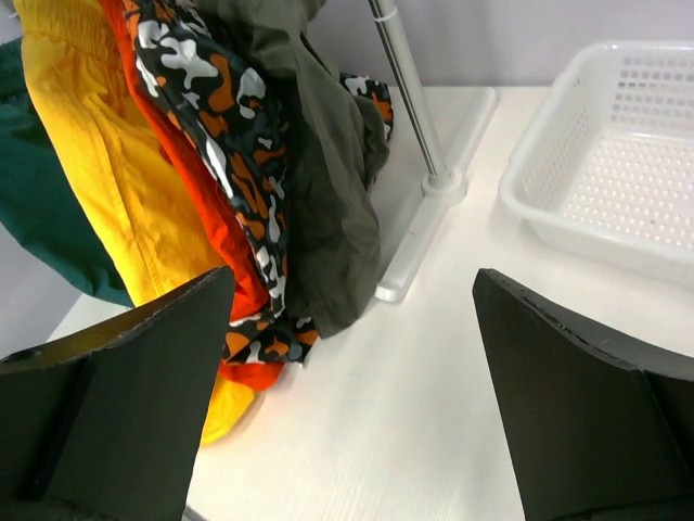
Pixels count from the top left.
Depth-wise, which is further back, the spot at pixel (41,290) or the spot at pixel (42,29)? The spot at pixel (41,290)
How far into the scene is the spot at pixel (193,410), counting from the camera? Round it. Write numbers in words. Twelve centimetres
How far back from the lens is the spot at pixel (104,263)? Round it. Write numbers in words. Fifty-seven centimetres
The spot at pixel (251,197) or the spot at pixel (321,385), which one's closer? The spot at pixel (251,197)
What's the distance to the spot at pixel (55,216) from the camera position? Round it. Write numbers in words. Fifty centimetres
